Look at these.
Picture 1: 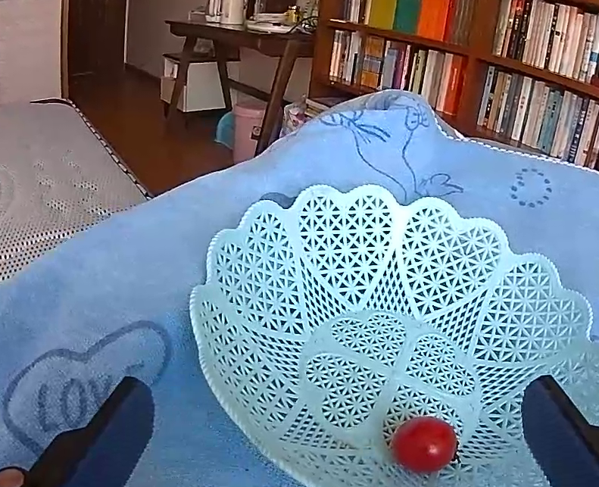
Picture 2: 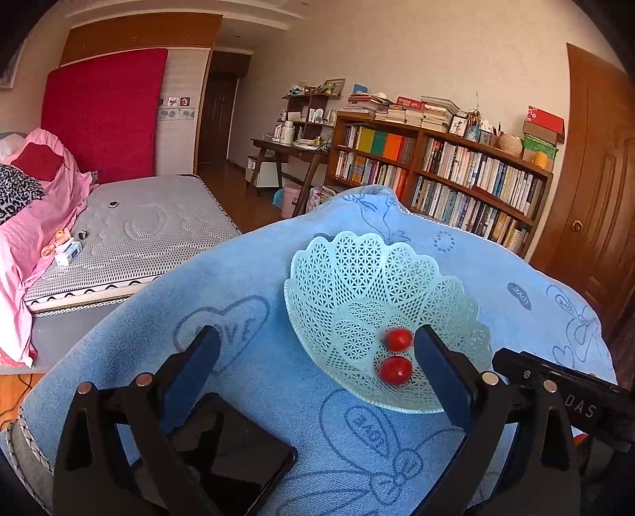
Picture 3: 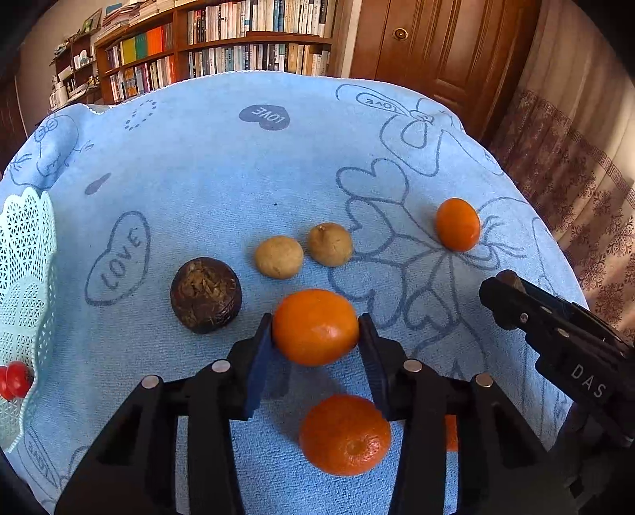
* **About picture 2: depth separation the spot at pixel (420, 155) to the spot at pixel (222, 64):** 2.13 m
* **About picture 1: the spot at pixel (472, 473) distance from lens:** 0.19 m
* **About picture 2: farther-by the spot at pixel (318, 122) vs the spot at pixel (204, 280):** 1.96 m
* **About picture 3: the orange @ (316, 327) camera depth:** 0.10 m
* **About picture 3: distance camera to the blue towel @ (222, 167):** 0.19 m
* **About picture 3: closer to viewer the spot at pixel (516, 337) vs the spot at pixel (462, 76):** the spot at pixel (516, 337)
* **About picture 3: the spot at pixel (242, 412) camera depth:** 0.06 m
